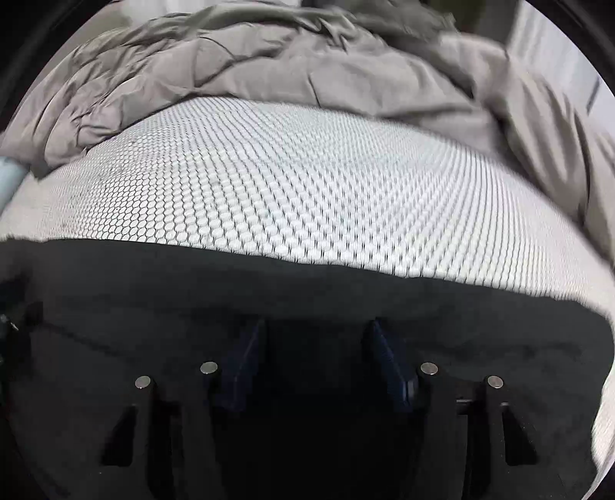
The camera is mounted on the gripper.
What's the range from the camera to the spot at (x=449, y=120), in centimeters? 26.6 cm
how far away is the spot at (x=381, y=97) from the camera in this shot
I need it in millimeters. 266 mm
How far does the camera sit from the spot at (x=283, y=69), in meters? 0.291 m
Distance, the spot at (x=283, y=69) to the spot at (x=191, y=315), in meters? 0.391 m
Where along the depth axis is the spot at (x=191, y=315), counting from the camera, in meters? 0.104 m
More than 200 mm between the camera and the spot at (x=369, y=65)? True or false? true
